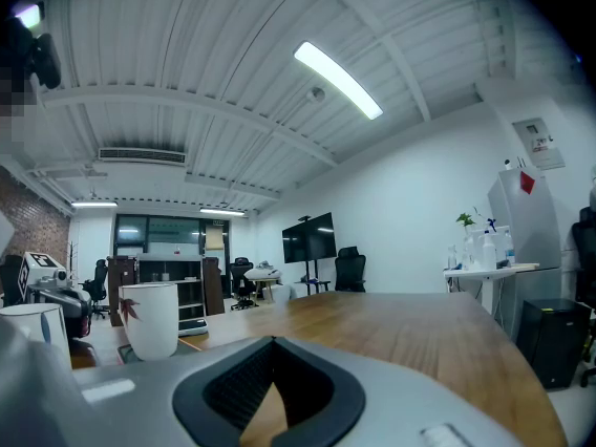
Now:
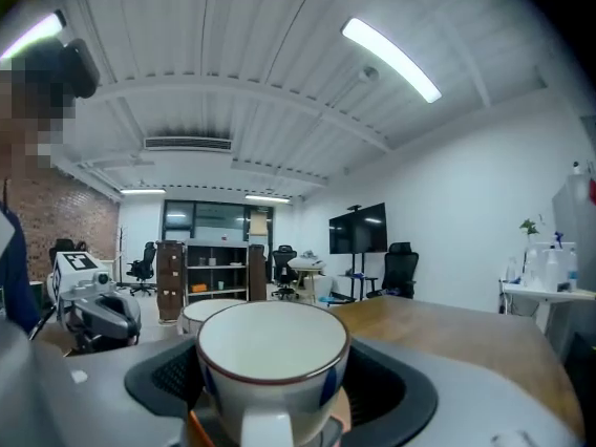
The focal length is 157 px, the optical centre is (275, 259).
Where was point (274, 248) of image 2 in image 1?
[231, 261]
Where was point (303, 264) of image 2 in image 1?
[260, 275]
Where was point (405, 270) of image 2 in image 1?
[355, 271]
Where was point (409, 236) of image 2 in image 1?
[356, 241]
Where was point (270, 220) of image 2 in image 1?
[226, 234]
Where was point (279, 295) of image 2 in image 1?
[239, 308]
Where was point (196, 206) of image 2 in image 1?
[149, 220]
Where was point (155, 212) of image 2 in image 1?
[107, 227]
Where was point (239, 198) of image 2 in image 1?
[194, 212]
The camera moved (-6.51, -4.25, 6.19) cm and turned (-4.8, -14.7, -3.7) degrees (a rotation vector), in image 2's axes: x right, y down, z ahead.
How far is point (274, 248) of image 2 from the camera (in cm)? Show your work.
Match in image 1: (231, 261)
Lens distortion: small
Corrected for the turn = (231, 261) rotated by (4.8, 14.7, 3.7) degrees = (273, 246)
Shift in y = 246 − 248 = -2 px, too small to triangulate
Depth by eye ≈ 484.0 cm
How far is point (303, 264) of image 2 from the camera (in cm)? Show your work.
Match in image 1: (260, 275)
Lens distortion: small
Corrected for the turn = (260, 275) rotated by (4.8, 14.7, 3.7) degrees = (300, 262)
Shift in x = 300 − 303 = -3 px, too small to triangulate
Depth by eye ≈ 272.4 cm
